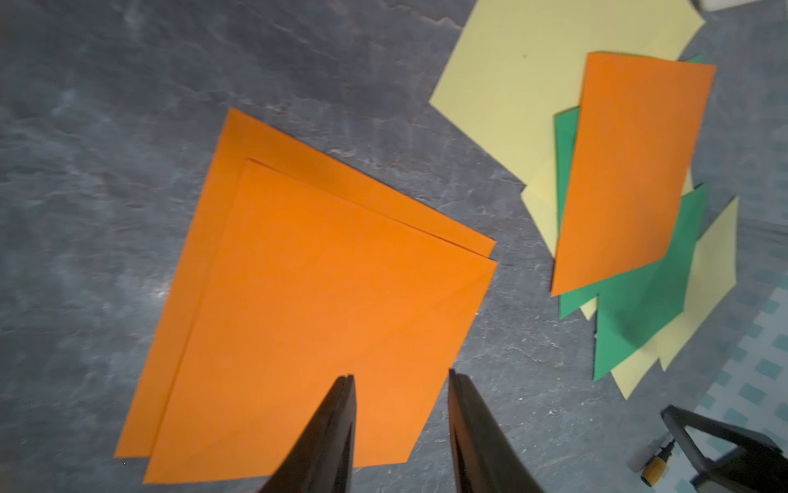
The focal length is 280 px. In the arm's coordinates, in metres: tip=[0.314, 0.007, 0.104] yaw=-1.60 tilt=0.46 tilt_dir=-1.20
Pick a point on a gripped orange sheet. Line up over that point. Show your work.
Gripped orange sheet: at (337, 293)
Going straight down, the gripper lands at: (338, 283)
Error right in the picture ≈ -0.001 m
Error up in the picture ≈ -0.006 m
Picture right, in the arm's axes = (cos(yaw), sin(yaw)) = (cos(-1.60), sin(-1.60)) = (-0.029, -1.000)
Picture up, in the arm's axes = (-sin(yaw), cos(yaw)) = (1.000, -0.029)
Move = error right × picture right + error up × picture up = -0.001 × (-0.029, -1.000) + (-0.006) × (1.000, -0.029) = (-0.006, 0.001) m
Goal = tip + move = (0.314, 0.007) + (-0.006, 0.001) = (0.308, 0.008) m
Length of the move = √((-0.006)² + 0.001²) = 0.006 m
Lined up before moving (within 0.02 m)? 0.006 < 0.02, so yes
